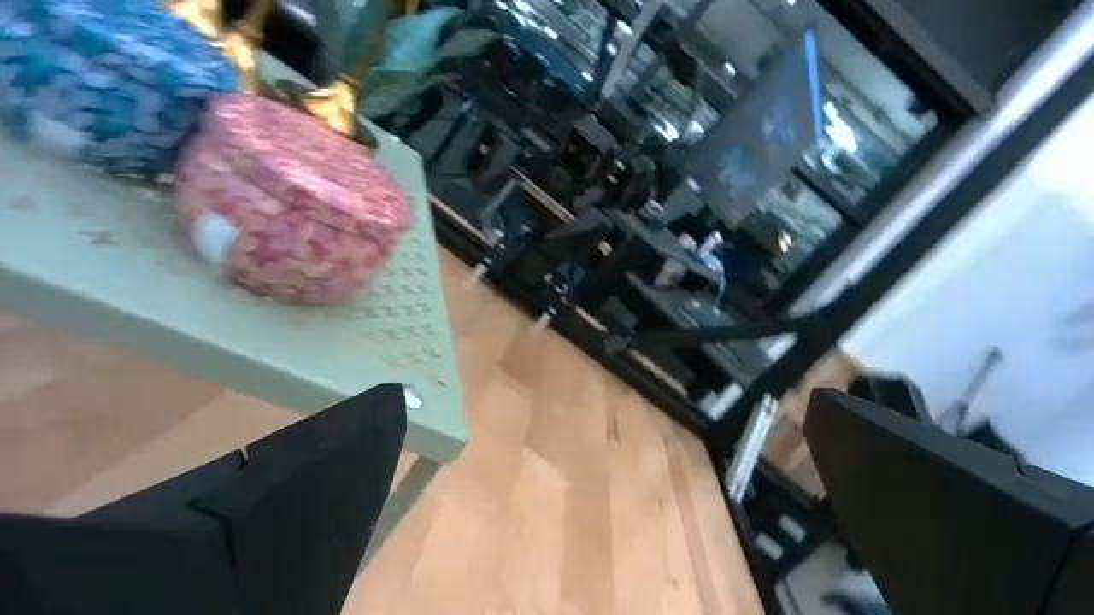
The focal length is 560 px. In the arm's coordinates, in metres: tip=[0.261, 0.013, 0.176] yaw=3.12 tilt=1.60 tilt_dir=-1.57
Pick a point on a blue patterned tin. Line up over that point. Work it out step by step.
Blue patterned tin: at (111, 74)
Where the gripper would land: below the image
Gap right in the image: about -0.137 m
Gap up in the image: about 0.053 m
Image right, in the arm's axes = (cos(yaw), sin(yaw)) = (cos(3.12), sin(3.12)) = (-1.000, 0.022)
Image up, in the arm's axes = (-sin(yaw), cos(yaw)) = (-0.022, -1.000)
Move = gap right * image right + gap up * image up = -0.137 * (-1.000, 0.022) + 0.053 * (-0.022, -1.000) = (0.136, -0.056) m
New position = tip + move = (0.261, 0.013) + (0.136, -0.056) = (0.397, -0.043) m
Length of the move = sqrt(0.136^2 + (-0.056)^2) = 0.147 m
Lined up before moving (within 0.02 m)? 0.147 >= 0.02, so no
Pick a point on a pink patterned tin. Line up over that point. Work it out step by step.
Pink patterned tin: at (294, 207)
Where the gripper would land: below the image
Gap right in the image: about -0.081 m
Gap up in the image: about 0.047 m
Image right, in the arm's axes = (cos(yaw), sin(yaw)) = (cos(3.12), sin(3.12)) = (-1.000, 0.022)
Image up, in the arm's axes = (-sin(yaw), cos(yaw)) = (-0.022, -1.000)
Move = gap right * image right + gap up * image up = -0.081 * (-1.000, 0.022) + 0.047 * (-0.022, -1.000) = (0.080, -0.049) m
New position = tip + move = (0.261, 0.013) + (0.080, -0.049) = (0.341, -0.036) m
Length of the move = sqrt(0.080^2 + (-0.049)^2) = 0.094 m
Lined up before moving (within 0.02 m)? 0.094 >= 0.02, so no
